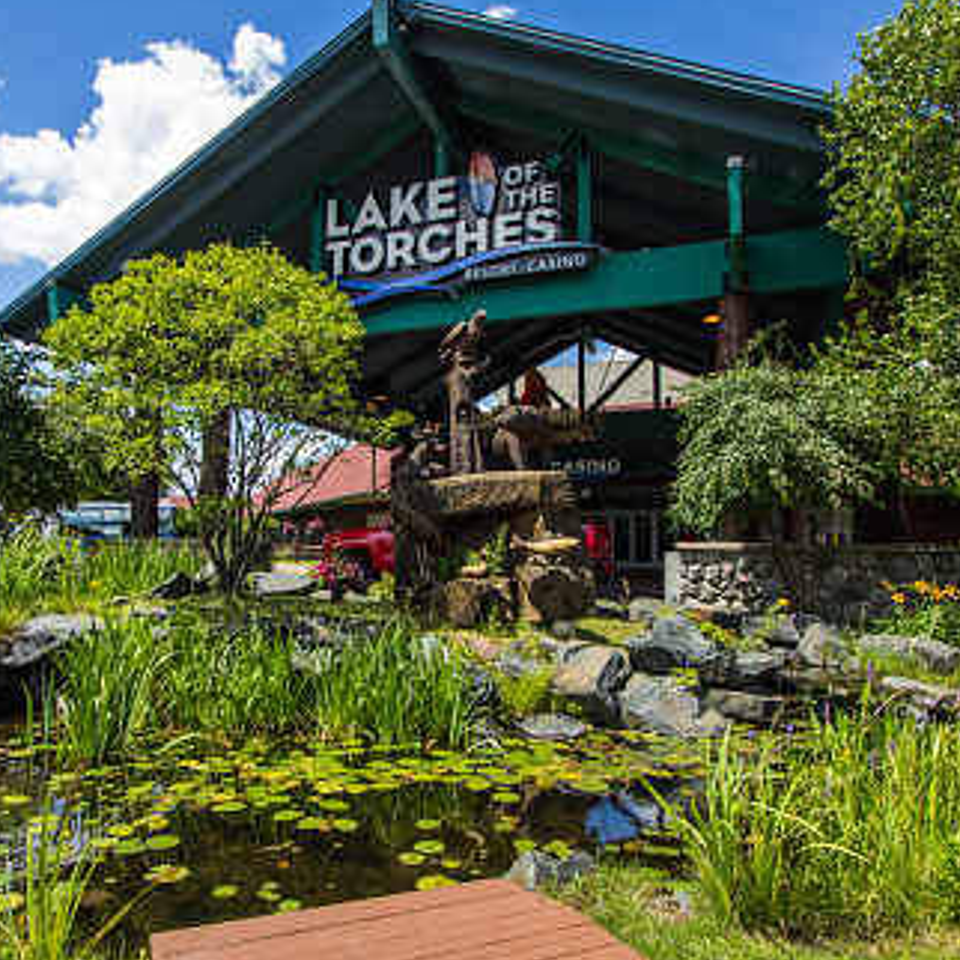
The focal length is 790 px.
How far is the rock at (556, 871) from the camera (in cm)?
337.1
